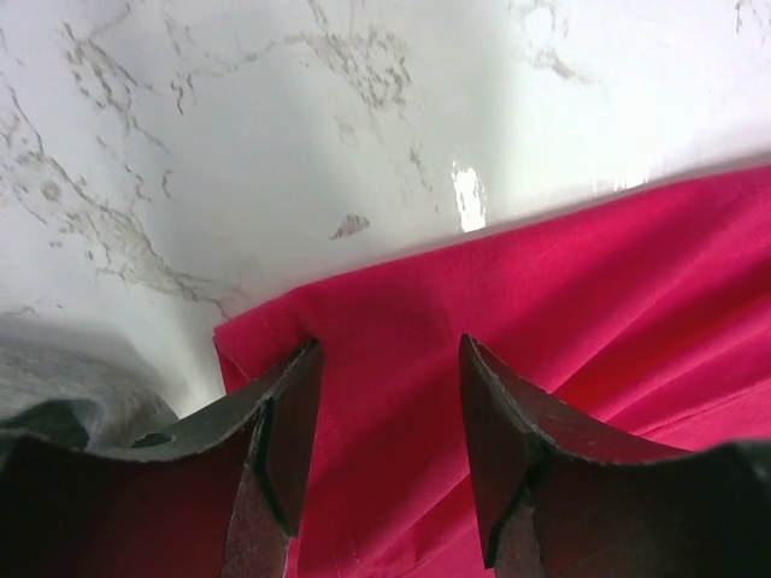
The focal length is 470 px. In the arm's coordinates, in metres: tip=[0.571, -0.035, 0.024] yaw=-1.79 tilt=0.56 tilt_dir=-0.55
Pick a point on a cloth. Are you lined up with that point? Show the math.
Cloth: pixel (628, 304)
Spot straight below the gripper: (383, 341)
Offset right in the picture ≈ 0.086 m
Offset up in the picture ≈ 0.007 m
Picture right, in the arm's axes = (cos(yaw), sin(yaw)) = (cos(-1.79), sin(-1.79)) = (-0.217, -0.976)
Picture up, in the arm's axes = (-sin(yaw), cos(yaw)) = (0.976, -0.217)
Move = offset right * picture right + offset up * picture up = 0.086 * (-0.217, -0.976) + 0.007 * (0.976, -0.217) = (-0.012, -0.085) m
Target = tip + move = (0.571, -0.035) + (-0.012, -0.085) = (0.559, -0.120) m
Distance to move = sqrt((-0.012)^2 + (-0.085)^2) = 0.086 m
Lined up (within 0.02 m)? 0.086 >= 0.02, so no
